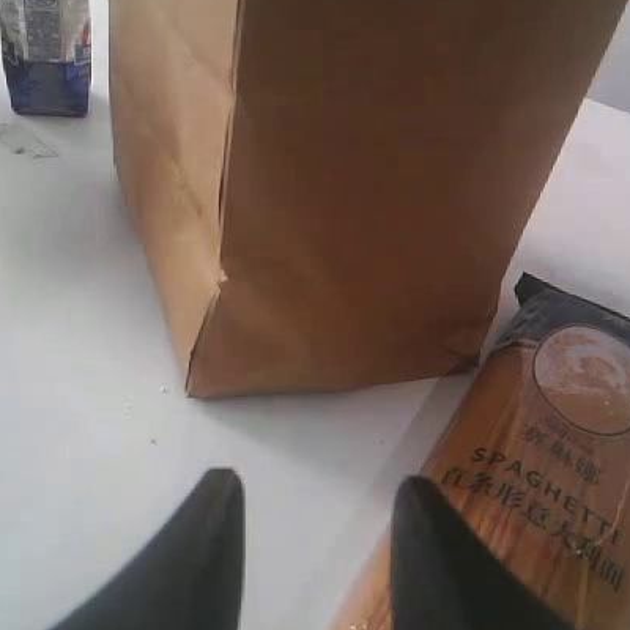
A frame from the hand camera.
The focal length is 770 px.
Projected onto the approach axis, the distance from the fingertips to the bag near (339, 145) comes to 16.0cm.
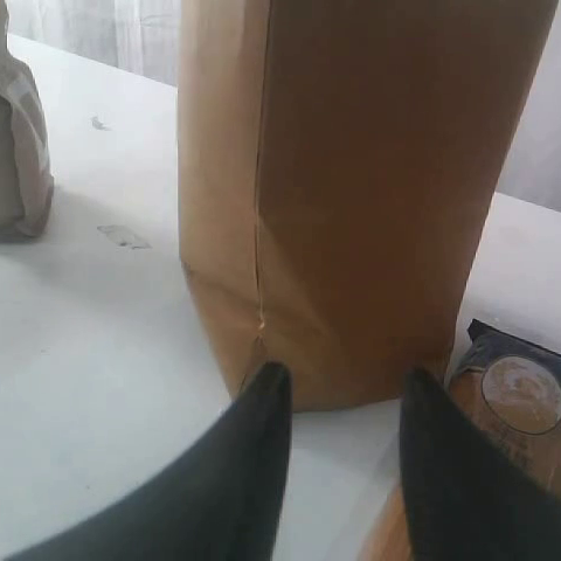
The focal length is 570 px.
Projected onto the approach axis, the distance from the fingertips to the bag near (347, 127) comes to 15.8cm.
